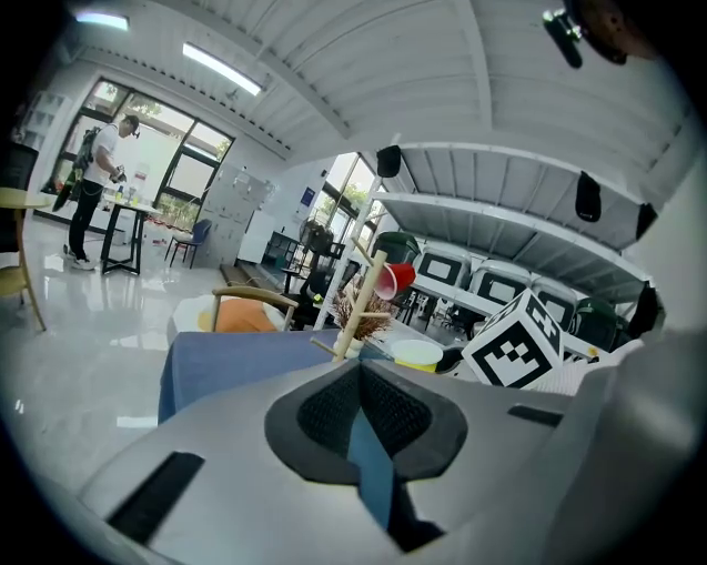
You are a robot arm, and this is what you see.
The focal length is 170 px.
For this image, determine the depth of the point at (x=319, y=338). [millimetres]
603 millimetres
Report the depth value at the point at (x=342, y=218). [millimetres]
5275 millimetres
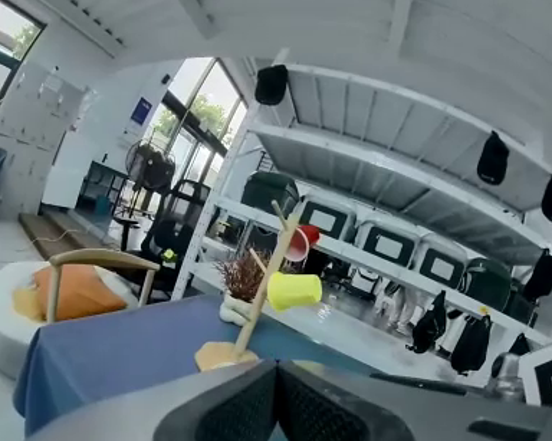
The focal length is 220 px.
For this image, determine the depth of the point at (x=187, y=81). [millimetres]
4298 millimetres
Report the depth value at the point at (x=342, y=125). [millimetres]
1466 millimetres
